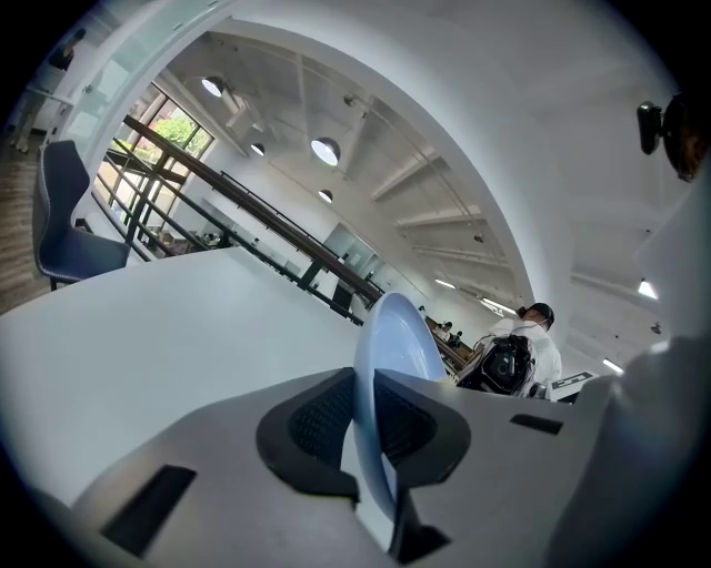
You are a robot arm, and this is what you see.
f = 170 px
Which is nearer in depth, the point at <372, 133> or the point at <343, 179>?
=> the point at <372, 133>
What's the distance to the point at <348, 348> from the camera position in m?
=> 0.68 metres
Need the camera-distance difference: the point at <364, 221> minus the point at <471, 247>. [m]
=> 2.27 metres
What's the camera depth reading for the point at <209, 379> in m?
=> 0.20 metres
